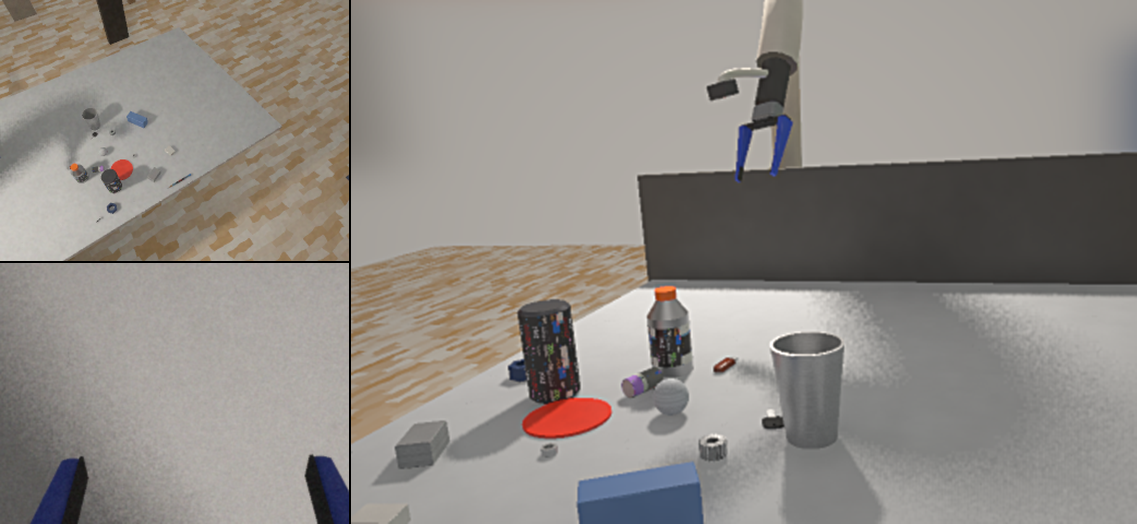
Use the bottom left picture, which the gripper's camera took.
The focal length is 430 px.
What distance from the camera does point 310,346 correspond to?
1.154 ft

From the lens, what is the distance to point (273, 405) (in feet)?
1.194

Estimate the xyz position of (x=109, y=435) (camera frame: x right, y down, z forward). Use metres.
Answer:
(-0.059, 0.039, 0.395)

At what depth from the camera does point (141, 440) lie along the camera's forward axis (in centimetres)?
39.0

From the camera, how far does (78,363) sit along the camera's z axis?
1.280 ft

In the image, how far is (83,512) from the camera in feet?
1.345

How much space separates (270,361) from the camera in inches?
14.15

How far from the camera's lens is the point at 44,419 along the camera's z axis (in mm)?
404

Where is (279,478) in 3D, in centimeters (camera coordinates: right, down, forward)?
(9.1, 7.3, 37.2)

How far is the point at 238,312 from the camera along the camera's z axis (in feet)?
1.176

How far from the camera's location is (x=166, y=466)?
0.389 m

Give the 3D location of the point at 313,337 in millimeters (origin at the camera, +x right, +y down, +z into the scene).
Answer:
(115, -46, 350)
